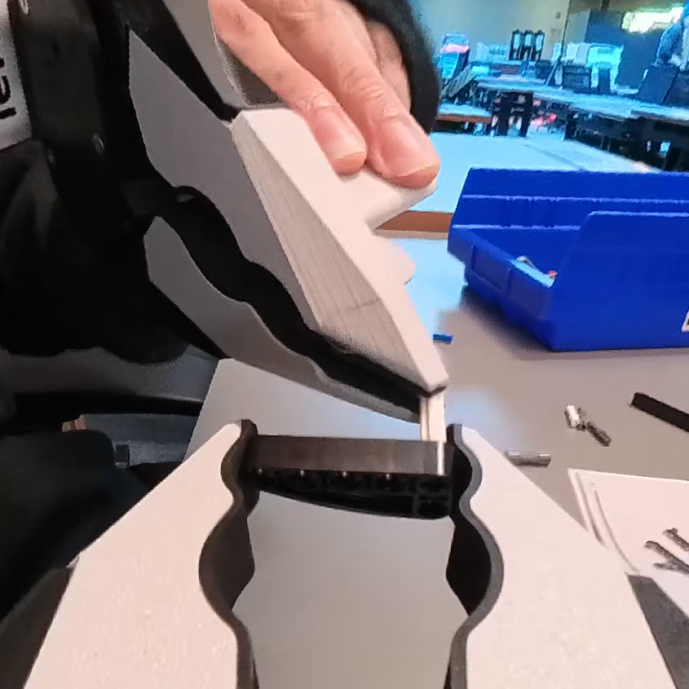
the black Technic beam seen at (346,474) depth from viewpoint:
12 cm
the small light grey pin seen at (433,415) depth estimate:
13 cm
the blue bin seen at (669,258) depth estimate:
49 cm
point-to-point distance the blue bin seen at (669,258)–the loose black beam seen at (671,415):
14 cm
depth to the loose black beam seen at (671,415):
41 cm
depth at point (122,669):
7 cm
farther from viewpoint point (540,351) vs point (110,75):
point (540,351)
